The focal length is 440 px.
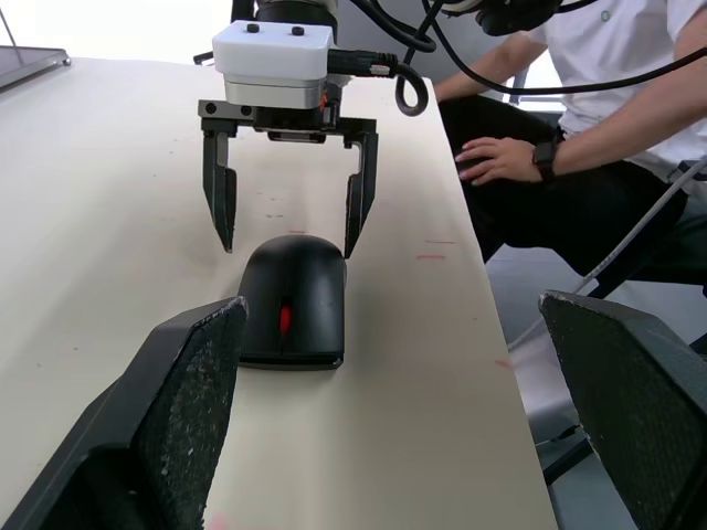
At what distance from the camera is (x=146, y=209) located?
0.343 m

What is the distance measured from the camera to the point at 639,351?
6.9 centimetres

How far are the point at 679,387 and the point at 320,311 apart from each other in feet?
0.583

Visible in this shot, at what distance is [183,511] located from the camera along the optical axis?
0.067 m

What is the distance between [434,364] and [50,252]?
0.266 meters

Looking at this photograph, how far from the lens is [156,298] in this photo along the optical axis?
0.260 m

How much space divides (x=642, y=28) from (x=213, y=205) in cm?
87.4

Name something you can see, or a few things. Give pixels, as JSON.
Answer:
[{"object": "seated person", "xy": [574, 133]}]

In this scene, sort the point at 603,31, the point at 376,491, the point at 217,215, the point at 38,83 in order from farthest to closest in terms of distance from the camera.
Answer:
the point at 603,31
the point at 38,83
the point at 217,215
the point at 376,491

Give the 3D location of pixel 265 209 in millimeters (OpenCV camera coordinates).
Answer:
(-71, -47, 350)

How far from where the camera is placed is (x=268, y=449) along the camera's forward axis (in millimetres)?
186

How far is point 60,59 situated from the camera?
632 millimetres

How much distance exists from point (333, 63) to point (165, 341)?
0.156m

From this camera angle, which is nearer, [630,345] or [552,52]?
[630,345]

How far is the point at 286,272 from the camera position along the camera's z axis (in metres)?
0.241

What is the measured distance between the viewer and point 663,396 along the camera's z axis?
63 mm

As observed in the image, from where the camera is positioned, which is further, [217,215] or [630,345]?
[217,215]

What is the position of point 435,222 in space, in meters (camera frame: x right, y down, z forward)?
(0.065, -0.035, 0.343)
